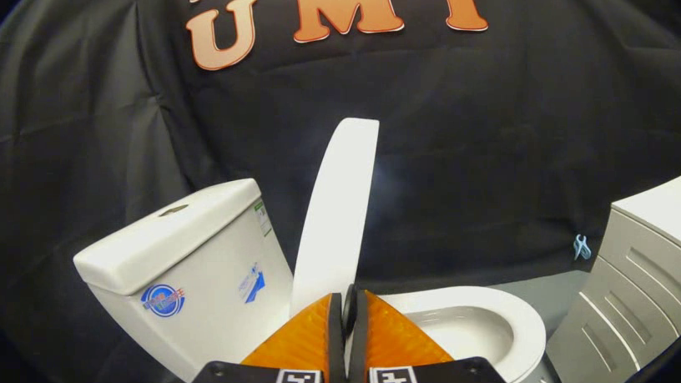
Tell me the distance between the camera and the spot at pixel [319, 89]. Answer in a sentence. The image puts the spot at pixel [319, 89] at a depth of 89.8 cm.
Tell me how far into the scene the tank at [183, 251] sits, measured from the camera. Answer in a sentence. The tank at [183, 251] has a depth from the camera of 28.6 cm.
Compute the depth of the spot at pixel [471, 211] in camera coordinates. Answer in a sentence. Relative to the camera, the spot at pixel [471, 211] sits at a depth of 97.9 cm.
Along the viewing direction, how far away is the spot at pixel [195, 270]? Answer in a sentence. From where the picture was taken, the spot at pixel [195, 270] is about 30.3 cm away.
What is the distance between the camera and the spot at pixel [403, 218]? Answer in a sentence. The spot at pixel [403, 218] appears at a camera distance of 103.0 cm.
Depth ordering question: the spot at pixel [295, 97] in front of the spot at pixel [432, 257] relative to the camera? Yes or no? yes
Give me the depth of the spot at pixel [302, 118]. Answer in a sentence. Seen from the camera, the spot at pixel [302, 118] lies at a depth of 94.6 cm.
